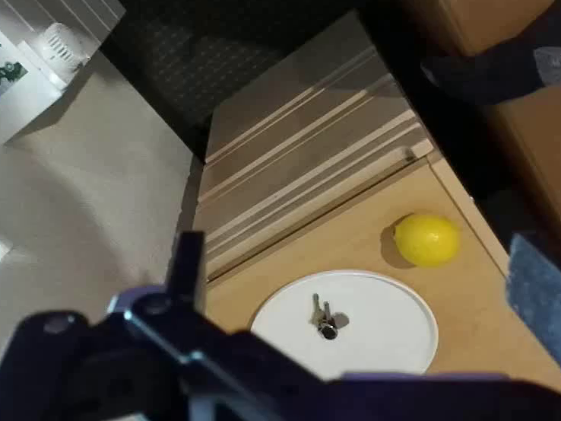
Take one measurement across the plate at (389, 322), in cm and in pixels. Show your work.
Actual size ≈ 25.6 cm
Opposite edges: (251, 327), (434, 319)
Apparent size = √((434 − 251)² + (327 − 319)²) = 183 px
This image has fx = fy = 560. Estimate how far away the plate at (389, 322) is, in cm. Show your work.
Distance = focal length × actual size ÷ apparent size = 560 × 25.6 ÷ 183 = 78.3 cm
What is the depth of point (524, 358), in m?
0.823
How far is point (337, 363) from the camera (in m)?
0.824
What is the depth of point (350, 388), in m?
0.084
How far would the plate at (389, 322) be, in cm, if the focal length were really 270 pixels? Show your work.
Distance = focal length × actual size ÷ apparent size = 270 × 25.6 ÷ 183 = 37.8 cm
